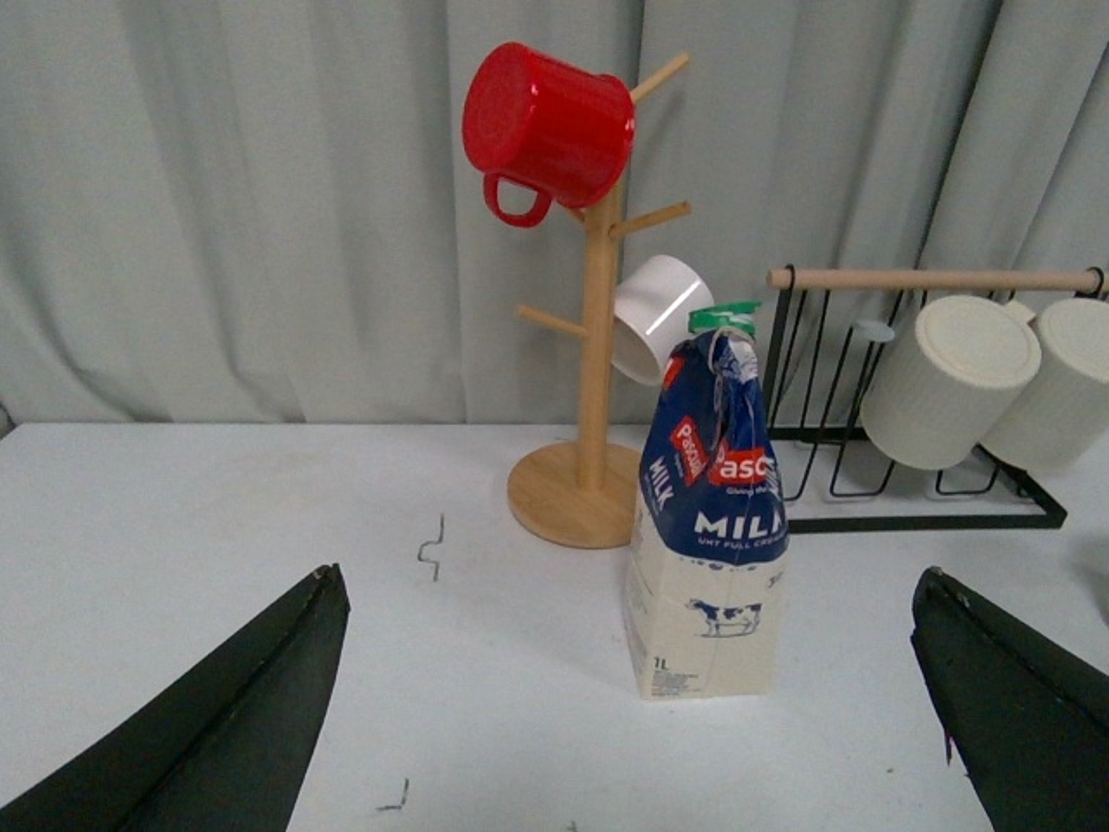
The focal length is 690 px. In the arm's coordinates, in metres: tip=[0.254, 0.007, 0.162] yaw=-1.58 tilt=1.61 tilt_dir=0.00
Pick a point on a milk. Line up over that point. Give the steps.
Milk: pixel (709, 520)
Where the gripper would land: below the picture
Error right in the picture ≈ 0.065 m
Error up in the picture ≈ 0.178 m
Picture right, in the arm's axes = (cos(yaw), sin(yaw)) = (cos(-1.58), sin(-1.58)) = (-0.009, -1.000)
Picture up, in the arm's axes = (-sin(yaw), cos(yaw)) = (1.000, -0.009)
Move = error right * picture right + error up * picture up = 0.065 * (-0.009, -1.000) + 0.178 * (1.000, -0.009) = (0.177, -0.067) m
Target = tip + move = (0.254, 0.007) + (0.177, -0.067) = (0.431, -0.060) m
Length of the move = sqrt(0.177^2 + (-0.067)^2) = 0.189 m
Lined up to begin with (within 0.02 m)? 0.189 >= 0.02, so no
